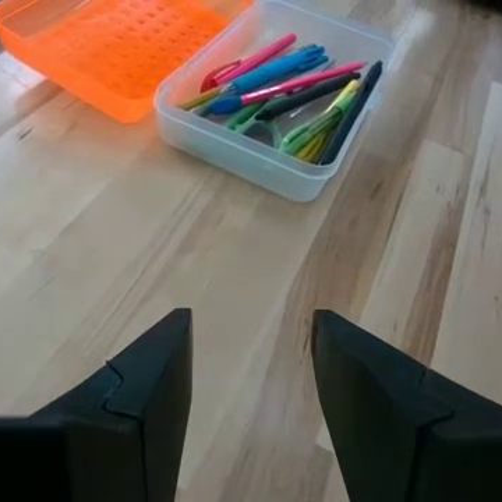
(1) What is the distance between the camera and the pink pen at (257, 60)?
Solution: Around 0.392 m
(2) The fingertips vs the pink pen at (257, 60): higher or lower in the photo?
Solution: Lower
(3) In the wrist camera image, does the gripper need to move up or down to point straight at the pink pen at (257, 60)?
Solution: Up
